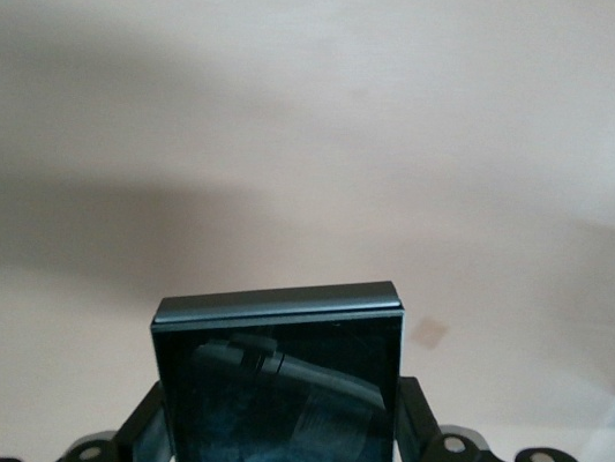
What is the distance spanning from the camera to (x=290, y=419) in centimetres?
14.0

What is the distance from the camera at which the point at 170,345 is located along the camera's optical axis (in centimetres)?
12.9

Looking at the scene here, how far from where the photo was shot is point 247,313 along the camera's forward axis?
0.129 meters

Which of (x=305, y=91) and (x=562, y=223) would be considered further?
(x=562, y=223)

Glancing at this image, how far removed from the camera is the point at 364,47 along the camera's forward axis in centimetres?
26.0

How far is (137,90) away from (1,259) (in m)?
0.125

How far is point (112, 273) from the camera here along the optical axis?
277mm

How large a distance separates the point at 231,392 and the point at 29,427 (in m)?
0.253

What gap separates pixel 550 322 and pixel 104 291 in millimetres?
370

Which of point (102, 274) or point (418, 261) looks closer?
point (102, 274)

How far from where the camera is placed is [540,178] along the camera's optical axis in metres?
0.331

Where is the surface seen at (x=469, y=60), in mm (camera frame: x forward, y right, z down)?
(279, 103, -108)

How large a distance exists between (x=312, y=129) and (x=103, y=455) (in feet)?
0.676

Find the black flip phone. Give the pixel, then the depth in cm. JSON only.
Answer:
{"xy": [279, 387], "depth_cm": 13.6}

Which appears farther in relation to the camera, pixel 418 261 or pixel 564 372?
pixel 564 372

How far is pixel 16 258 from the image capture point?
0.259 m

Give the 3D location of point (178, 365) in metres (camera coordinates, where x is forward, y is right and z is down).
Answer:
(0.131, -0.038, 0.039)

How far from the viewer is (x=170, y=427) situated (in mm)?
139
